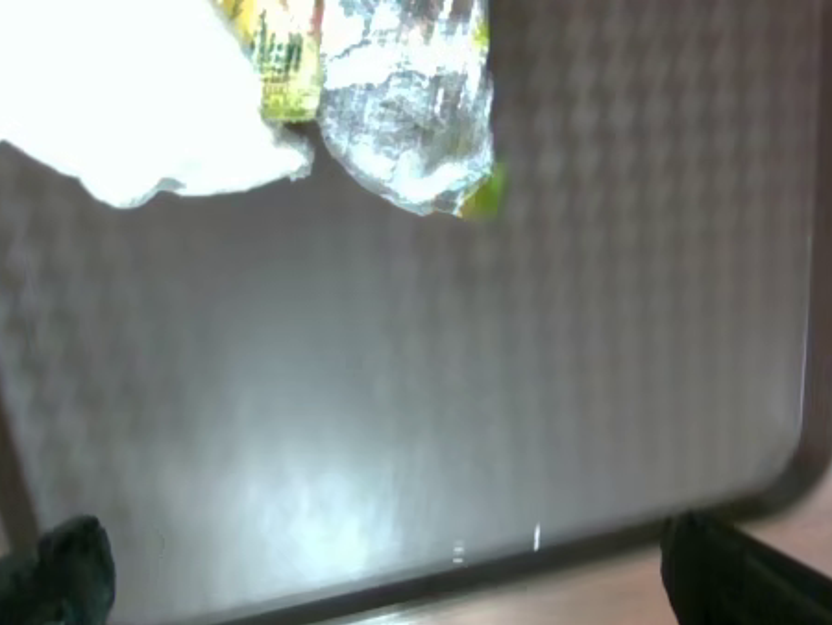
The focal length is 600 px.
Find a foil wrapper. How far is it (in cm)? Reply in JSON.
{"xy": [405, 47], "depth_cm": 22.7}
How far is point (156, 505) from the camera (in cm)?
26.7
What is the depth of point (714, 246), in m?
0.294
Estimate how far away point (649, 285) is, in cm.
29.2
